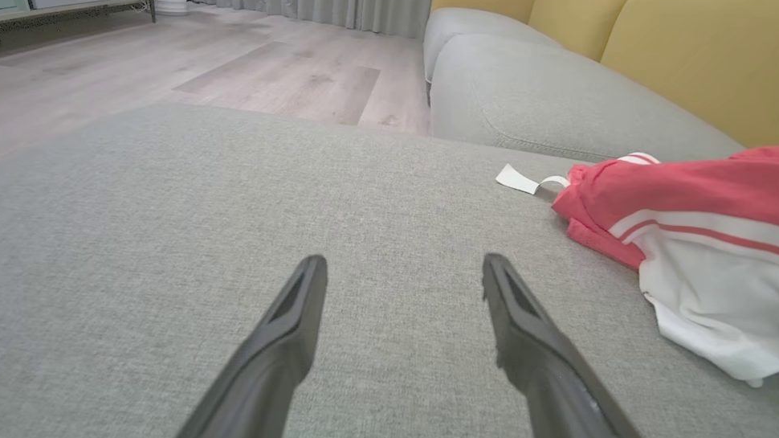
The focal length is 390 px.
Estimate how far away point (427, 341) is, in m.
0.185
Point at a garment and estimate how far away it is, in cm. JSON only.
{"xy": [740, 249], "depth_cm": 18.8}
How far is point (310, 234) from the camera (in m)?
0.238
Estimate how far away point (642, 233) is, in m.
0.233
